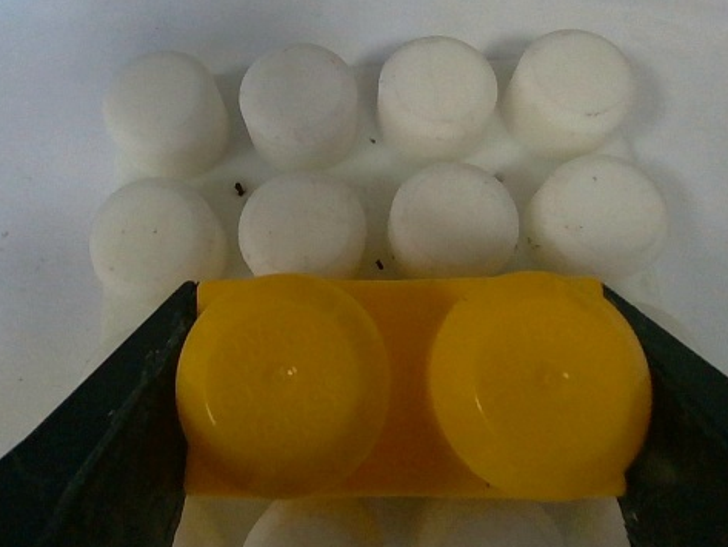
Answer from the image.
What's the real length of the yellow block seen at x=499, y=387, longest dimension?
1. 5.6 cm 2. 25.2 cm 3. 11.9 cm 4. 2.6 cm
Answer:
1
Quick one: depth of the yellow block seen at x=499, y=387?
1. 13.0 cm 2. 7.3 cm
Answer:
2
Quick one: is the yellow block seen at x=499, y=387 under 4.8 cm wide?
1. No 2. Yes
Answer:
2
